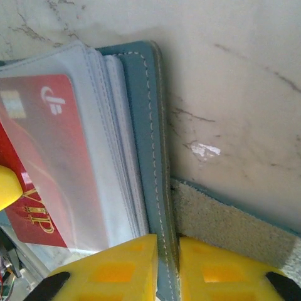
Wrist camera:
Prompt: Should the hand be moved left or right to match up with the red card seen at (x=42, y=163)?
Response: Left

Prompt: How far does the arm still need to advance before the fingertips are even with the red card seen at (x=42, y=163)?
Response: 2.5 cm

